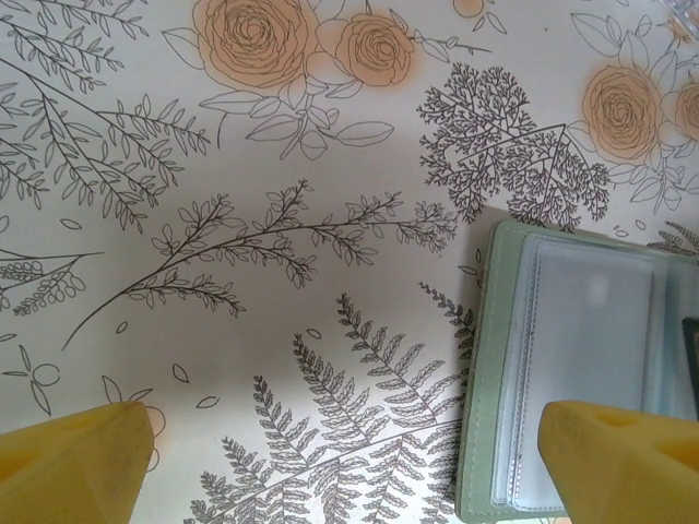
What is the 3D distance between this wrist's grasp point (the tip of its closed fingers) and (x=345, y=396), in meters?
0.050

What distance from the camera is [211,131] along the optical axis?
0.443 feet

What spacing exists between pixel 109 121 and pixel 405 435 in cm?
13.9

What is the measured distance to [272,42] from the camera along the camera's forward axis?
0.141m

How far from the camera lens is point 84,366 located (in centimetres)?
12.4

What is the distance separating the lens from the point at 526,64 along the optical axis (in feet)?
0.536

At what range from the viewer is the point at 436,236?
152mm

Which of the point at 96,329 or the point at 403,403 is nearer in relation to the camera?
the point at 96,329

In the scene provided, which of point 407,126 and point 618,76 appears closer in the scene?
point 407,126

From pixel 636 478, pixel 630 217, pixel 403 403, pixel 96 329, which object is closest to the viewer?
pixel 636 478

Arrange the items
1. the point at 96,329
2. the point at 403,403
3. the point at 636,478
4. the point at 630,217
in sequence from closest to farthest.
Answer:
the point at 636,478 → the point at 96,329 → the point at 403,403 → the point at 630,217

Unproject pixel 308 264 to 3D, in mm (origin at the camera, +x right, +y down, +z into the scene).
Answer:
(-15, 1, 141)

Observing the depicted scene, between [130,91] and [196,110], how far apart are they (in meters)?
0.020

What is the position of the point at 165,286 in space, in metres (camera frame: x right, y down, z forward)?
(-0.058, 0.007, 0.130)

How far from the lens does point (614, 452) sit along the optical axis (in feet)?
0.243

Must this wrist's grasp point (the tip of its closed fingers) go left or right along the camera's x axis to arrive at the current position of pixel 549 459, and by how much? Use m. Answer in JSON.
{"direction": "right", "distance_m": 0.042}

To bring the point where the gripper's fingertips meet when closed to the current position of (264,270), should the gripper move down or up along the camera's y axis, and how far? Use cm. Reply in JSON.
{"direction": "up", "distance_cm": 3.2}

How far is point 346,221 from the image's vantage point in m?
0.144

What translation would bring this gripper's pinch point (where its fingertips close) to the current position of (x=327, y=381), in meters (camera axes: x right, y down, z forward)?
(-0.010, 0.005, 0.047)

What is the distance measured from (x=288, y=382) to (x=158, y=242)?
0.060 m

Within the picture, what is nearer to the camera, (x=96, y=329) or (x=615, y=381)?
(x=96, y=329)

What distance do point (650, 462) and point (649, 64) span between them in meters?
0.178

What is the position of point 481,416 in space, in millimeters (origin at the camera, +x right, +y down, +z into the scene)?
(44, 53, 147)

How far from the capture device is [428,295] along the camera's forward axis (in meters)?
0.150

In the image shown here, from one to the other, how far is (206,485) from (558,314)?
5.17 inches

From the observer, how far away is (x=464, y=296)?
0.153 meters

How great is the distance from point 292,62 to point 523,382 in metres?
0.136
